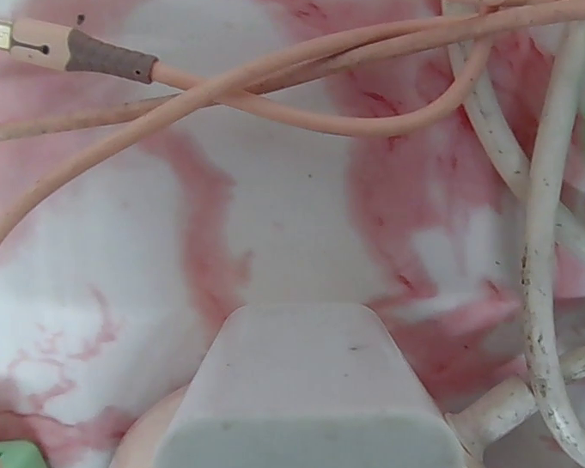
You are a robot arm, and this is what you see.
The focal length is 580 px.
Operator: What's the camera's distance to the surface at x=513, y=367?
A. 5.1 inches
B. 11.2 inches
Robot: A. 5.1 inches
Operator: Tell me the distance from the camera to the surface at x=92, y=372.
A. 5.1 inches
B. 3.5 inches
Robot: A. 5.1 inches
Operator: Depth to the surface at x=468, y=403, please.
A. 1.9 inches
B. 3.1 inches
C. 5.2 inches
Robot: C. 5.2 inches
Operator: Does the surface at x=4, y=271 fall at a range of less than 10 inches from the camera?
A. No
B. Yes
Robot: B. Yes
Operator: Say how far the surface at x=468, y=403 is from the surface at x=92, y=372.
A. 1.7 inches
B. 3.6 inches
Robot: B. 3.6 inches
